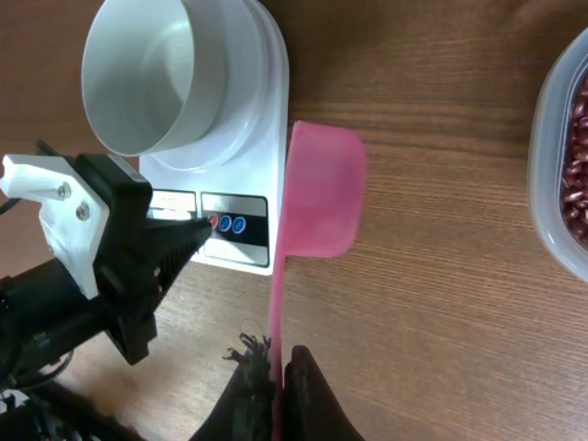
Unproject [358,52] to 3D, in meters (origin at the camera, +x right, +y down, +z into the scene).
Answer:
(0.045, -0.118, 0.278)

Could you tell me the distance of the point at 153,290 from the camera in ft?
0.782

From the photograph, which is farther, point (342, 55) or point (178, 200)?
point (178, 200)

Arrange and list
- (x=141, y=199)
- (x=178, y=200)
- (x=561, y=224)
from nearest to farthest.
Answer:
(x=561, y=224)
(x=141, y=199)
(x=178, y=200)

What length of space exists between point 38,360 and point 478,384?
0.262 m

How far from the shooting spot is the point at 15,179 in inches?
7.57

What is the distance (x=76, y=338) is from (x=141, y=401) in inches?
8.90

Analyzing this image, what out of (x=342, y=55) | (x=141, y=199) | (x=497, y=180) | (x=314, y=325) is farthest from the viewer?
(x=314, y=325)

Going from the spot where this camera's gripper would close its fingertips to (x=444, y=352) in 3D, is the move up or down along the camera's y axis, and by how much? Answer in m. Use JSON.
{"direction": "down", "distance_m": 0.051}

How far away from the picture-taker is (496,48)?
235 mm

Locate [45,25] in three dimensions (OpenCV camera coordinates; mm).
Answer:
(-305, -240, 476)

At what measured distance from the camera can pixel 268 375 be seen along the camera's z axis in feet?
0.251

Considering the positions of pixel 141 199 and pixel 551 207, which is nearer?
pixel 551 207

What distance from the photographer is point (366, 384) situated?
28.8cm

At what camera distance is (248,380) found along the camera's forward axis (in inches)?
2.86

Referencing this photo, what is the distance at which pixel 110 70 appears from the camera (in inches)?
12.15

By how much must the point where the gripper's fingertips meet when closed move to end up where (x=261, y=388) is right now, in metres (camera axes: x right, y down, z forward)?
(-0.003, -0.005, -0.024)

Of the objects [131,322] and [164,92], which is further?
[164,92]

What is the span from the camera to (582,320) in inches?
8.69

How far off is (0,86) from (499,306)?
65.9 centimetres

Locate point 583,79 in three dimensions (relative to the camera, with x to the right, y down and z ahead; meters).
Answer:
(0.119, -0.058, 0.165)

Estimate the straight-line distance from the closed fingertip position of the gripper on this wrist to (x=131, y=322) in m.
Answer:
0.169

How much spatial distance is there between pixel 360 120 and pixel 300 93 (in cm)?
5.4

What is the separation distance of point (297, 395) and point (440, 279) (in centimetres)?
21.2

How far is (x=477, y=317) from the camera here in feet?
0.814

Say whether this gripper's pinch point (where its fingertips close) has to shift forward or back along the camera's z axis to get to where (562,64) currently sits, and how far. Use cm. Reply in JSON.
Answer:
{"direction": "forward", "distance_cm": 6.4}
